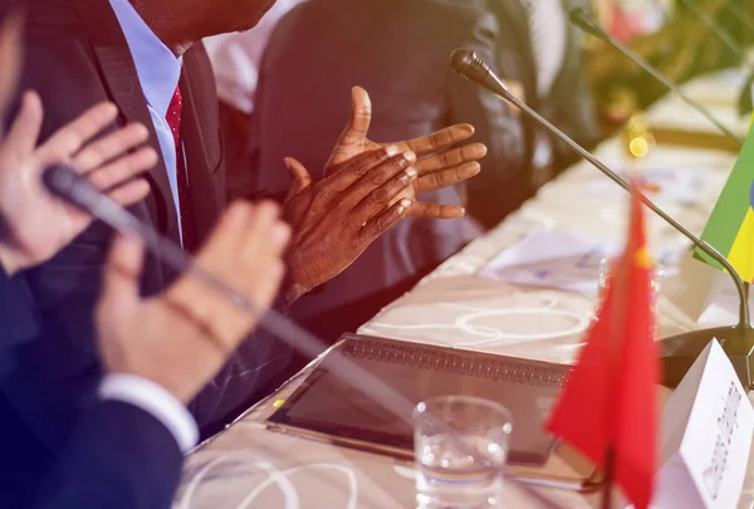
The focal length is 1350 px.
i need the depth for the flexible microphone neck at (499,88)
Answer in feet. 3.9 ft
distance from camera to the dark binder at (420,385) in feet? 3.8 ft
